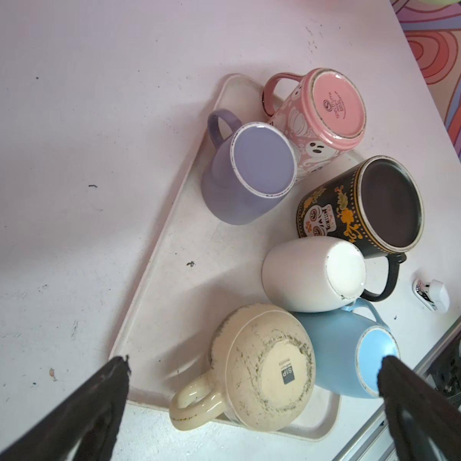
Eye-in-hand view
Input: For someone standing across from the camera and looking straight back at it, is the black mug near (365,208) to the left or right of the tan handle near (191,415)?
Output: Left.
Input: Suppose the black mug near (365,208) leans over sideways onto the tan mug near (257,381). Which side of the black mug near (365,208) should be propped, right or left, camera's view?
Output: Left.
